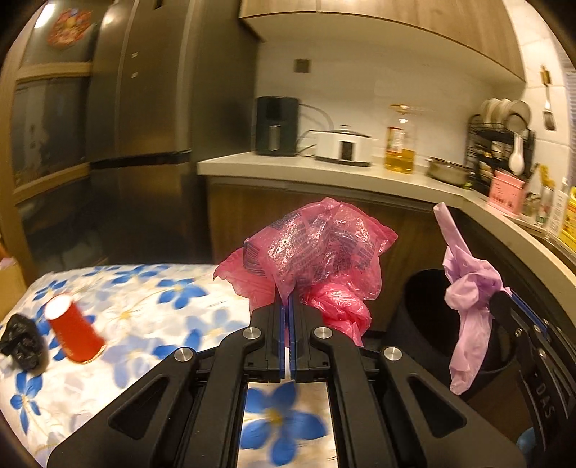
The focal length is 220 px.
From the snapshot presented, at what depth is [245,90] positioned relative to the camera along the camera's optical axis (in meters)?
0.98

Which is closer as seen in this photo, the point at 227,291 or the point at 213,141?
the point at 227,291

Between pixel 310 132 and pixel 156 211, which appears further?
pixel 310 132

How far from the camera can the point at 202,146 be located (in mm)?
761

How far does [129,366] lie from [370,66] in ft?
4.84

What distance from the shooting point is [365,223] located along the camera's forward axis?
0.475 ft

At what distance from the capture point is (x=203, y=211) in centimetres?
84.8

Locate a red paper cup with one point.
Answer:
(74, 331)

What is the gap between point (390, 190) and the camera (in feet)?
2.12

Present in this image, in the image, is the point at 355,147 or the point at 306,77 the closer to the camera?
the point at 355,147

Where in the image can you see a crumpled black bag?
(23, 340)

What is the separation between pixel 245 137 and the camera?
43.98 inches

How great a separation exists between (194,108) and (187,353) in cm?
81.6

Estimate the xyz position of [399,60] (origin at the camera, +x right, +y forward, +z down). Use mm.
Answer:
(642, 841, -994)

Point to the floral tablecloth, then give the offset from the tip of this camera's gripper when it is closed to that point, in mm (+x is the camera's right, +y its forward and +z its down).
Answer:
(144, 306), offset (-229, 162, 80)

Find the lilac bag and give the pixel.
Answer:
(468, 288)

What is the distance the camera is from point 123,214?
79.7 cm

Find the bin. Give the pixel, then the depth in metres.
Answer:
(425, 299), 0.329 metres

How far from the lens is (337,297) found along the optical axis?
12.2 centimetres

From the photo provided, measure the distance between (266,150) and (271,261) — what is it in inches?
37.44

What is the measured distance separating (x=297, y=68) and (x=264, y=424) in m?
1.41

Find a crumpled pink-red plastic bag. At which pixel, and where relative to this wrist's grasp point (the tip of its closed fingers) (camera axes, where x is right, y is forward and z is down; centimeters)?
(317, 248), offset (1.6, -1.6, -2.8)

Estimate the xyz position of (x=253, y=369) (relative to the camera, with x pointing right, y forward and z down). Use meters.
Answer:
(-0.011, 0.063, 0.044)
